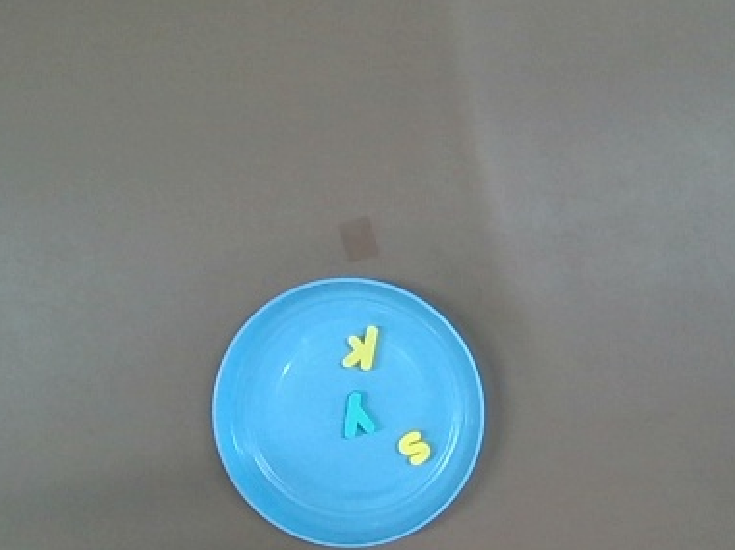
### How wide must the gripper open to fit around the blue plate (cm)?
20.1 centimeters

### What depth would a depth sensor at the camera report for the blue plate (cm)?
56.5 centimeters

